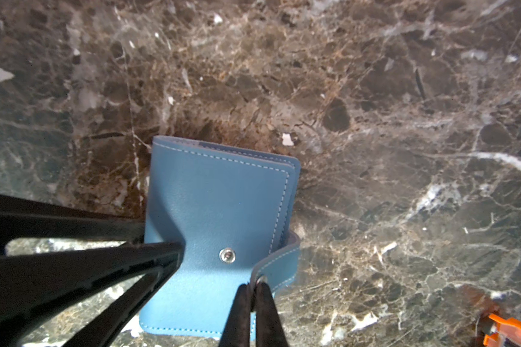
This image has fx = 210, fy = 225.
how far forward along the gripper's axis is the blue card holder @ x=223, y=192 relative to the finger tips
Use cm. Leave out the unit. 3.1
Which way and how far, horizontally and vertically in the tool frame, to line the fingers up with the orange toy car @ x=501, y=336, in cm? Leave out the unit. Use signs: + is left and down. -17.3, 7.1
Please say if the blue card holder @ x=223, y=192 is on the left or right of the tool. left
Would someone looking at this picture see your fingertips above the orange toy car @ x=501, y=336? yes
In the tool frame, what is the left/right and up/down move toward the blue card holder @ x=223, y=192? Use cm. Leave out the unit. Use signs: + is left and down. 1.3, -3.1
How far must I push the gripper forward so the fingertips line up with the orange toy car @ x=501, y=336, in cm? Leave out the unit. 1.9
